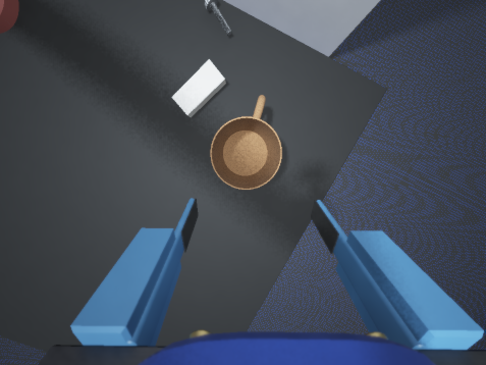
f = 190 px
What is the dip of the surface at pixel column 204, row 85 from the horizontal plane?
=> Roughly 0 degrees
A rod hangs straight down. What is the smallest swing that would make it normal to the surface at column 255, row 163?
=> Roughly 1 degree
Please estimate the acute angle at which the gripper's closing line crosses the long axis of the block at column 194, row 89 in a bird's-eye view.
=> Roughly 41 degrees
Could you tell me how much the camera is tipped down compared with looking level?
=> Roughly 80 degrees
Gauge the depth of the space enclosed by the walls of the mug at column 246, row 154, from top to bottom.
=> Roughly 8.0 cm
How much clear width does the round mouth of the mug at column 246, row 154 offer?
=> Roughly 8.5 cm
